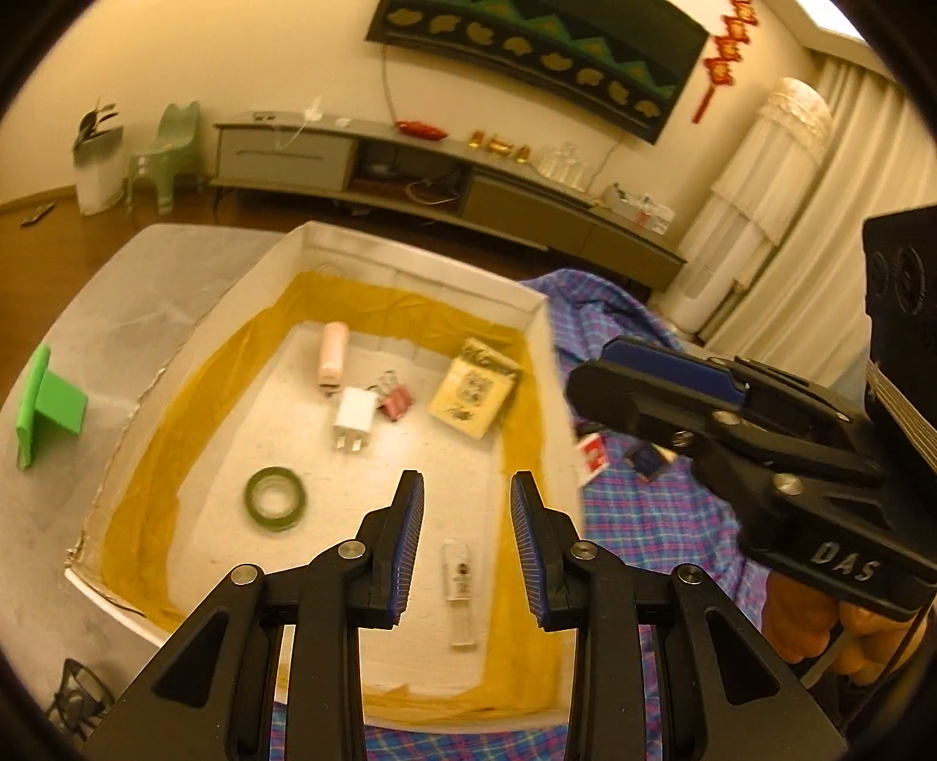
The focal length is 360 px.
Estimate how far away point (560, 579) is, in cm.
7.2
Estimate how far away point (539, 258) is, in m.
1.695
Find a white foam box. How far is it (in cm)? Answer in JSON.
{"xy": [410, 270], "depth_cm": 29.2}
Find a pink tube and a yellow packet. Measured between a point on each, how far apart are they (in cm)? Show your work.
Pink tube: pixel (332, 356), depth ≈ 29.6 cm
Yellow packet: pixel (476, 390), depth ≈ 30.8 cm
Gap in the image plane ≈ 12.6 cm
Depth gap = 30.8 - 29.6 = 1.2 cm
Total distance = √(gap in the image plane² + depth gap²) = √(12.6² + 1.2²) = 12.7 cm
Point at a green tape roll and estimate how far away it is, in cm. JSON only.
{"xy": [276, 499], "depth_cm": 23.0}
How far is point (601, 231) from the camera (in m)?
1.432
